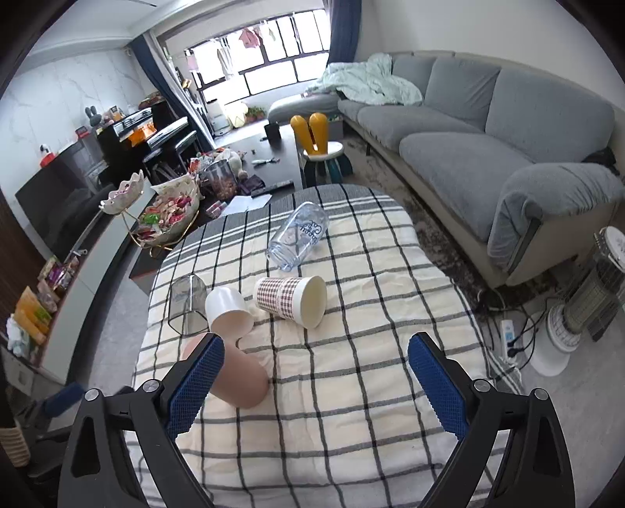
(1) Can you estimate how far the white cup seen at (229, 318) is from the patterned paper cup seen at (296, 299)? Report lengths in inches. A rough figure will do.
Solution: Straight line: 4 in.
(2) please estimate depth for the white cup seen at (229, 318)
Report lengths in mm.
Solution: That's 316 mm.
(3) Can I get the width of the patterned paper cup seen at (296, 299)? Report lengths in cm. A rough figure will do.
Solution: Something like 6 cm.
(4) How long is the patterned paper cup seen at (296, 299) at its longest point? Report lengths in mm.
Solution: Around 103 mm long.
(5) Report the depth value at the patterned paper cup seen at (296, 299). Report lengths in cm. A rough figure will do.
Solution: I'd say 30 cm.
